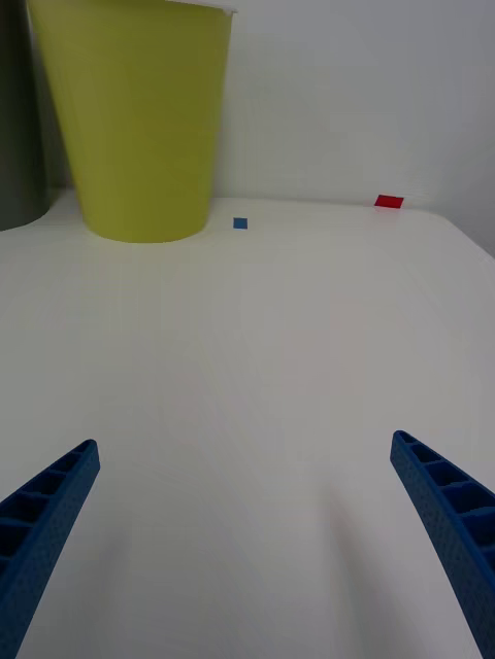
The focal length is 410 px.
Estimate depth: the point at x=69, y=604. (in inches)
Approximately 6.9 inches
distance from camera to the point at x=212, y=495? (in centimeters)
Approximately 22.2 centimeters
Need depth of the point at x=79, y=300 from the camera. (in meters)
Approximately 0.367 meters
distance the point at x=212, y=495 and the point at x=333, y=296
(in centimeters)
Approximately 25.1 centimeters
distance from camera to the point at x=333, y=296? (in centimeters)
Approximately 41.0 centimeters
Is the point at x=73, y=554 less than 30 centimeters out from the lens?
Yes
